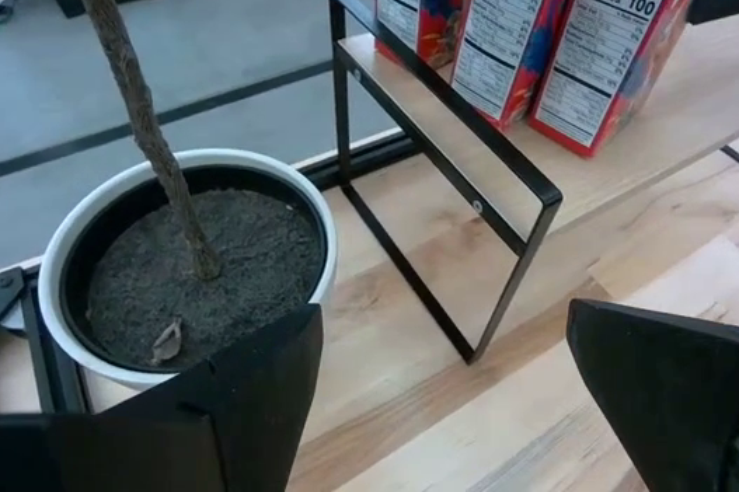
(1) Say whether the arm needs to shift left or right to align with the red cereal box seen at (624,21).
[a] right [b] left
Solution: [a]
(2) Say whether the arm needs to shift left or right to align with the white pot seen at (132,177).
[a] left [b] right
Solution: [a]
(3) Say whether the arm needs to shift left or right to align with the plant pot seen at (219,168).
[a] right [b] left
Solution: [b]
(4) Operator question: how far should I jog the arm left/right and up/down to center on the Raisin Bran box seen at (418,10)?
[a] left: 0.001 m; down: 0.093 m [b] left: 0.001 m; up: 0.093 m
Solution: [b]
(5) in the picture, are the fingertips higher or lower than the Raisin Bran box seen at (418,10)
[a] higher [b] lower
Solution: [b]
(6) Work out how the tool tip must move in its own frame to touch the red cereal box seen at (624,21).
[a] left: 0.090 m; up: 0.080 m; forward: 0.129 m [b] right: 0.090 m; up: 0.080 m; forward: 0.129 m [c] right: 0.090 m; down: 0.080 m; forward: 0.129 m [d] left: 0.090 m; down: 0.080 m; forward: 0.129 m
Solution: [b]
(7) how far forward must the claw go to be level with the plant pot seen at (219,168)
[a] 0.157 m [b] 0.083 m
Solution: [a]
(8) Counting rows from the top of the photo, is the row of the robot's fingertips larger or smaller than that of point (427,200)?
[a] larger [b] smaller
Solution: [a]
